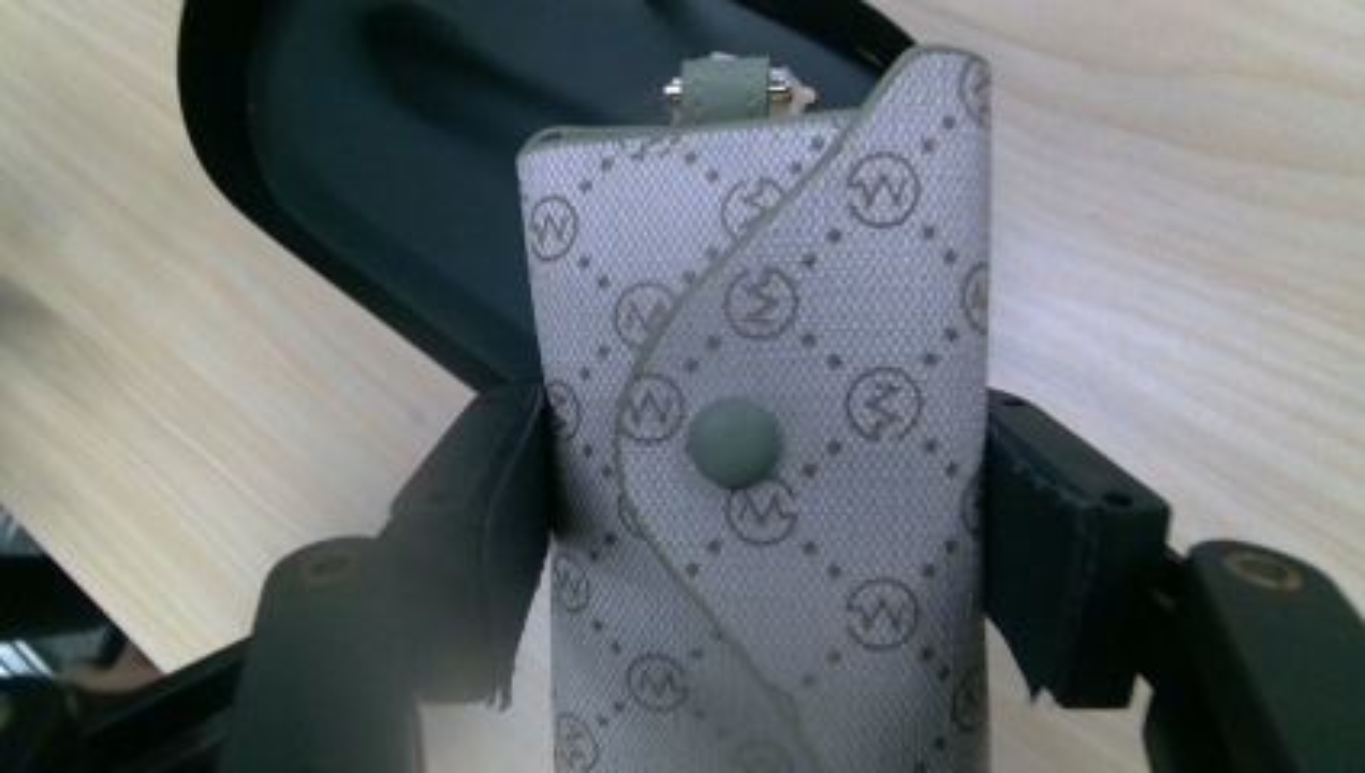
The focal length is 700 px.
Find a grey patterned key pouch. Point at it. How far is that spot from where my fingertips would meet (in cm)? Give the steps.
Where the fingertips would meet: at (736, 426), depth: about 11.2 cm
Grey patterned key pouch: at (774, 420), depth: about 7.9 cm
Forward = object depth - fingertip depth = 7.9 - 11.2 = -3.3 cm
Right of the fingertips: about 0.2 cm
Down from the fingertips: about -0.3 cm
Total distance = sqrt(forward^2 + right^2 + down^2) = sqrt((-3.3)^2 + 0.2^2 + (-0.3)^2) = 3.3 cm
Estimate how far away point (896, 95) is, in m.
0.074
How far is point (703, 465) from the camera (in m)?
0.080
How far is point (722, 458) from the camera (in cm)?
7.9
